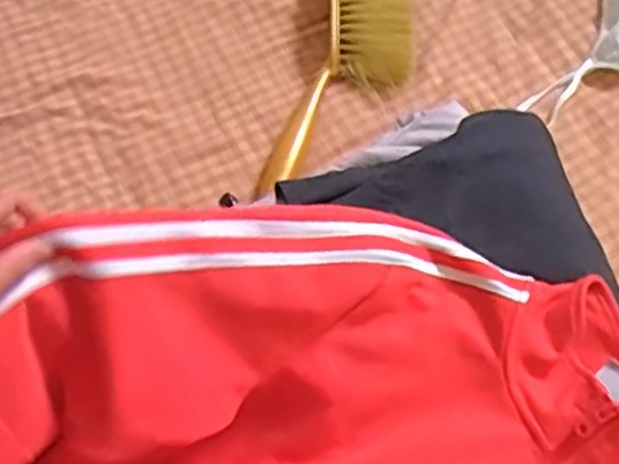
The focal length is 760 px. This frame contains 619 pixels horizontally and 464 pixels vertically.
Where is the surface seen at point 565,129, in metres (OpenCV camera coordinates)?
(0.244, -0.097, 0.719)

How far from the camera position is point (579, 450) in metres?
0.504

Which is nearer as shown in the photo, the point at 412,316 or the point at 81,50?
the point at 412,316

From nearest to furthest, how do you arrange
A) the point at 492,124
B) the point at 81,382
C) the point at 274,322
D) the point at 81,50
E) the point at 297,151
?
the point at 81,382
the point at 274,322
the point at 492,124
the point at 297,151
the point at 81,50

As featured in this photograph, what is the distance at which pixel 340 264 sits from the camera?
54.0 cm

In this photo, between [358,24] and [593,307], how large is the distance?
37.2 centimetres

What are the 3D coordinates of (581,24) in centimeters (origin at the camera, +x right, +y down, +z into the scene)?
(28.1, -21.4, 77.8)

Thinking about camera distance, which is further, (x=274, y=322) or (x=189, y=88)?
(x=189, y=88)

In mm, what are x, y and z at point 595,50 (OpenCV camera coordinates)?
(286, -182, 753)

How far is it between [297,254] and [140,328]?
0.382 feet

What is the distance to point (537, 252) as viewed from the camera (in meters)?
0.580

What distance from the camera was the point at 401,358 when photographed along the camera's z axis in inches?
21.34

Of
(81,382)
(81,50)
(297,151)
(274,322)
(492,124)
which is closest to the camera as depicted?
(81,382)

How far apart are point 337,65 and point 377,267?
0.938ft

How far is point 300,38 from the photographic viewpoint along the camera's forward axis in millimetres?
802

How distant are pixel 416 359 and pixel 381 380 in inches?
1.13

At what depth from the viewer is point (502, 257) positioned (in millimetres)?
580

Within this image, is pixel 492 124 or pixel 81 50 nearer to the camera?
pixel 492 124

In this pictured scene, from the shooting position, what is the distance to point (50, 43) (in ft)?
2.679

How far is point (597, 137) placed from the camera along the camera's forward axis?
71.2cm

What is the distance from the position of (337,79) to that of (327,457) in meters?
0.378

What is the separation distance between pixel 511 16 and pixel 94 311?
0.540 meters

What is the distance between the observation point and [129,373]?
19.37 inches
